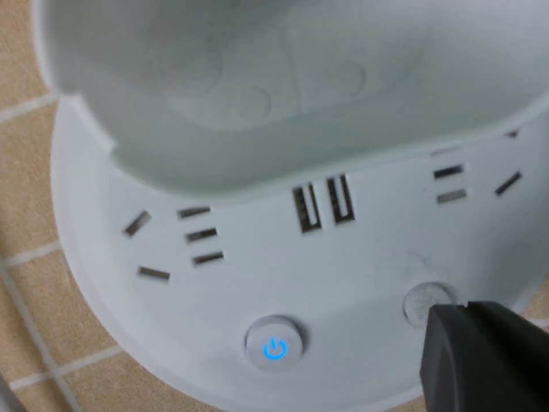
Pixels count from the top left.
Give me the depth of the spot at pixel (x=288, y=37).
A. 13 centimeters B. 49 centimeters C. 25 centimeters
=> A
Find the depth of the spot at pixel (x=543, y=267).
A. 3 centimeters B. 15 centimeters C. 9 centimeters D. 5 centimeters
=> B
Is the cup @ (x=302, y=85) nearer to the point the photo was taken from than the spot at pixel (x=349, y=387)?
A. Yes B. No
=> A
Give the 3D distance separating the blue lit power sign @ (x=274, y=343) and the spot at pixel (x=302, y=187).
=> 4 centimeters
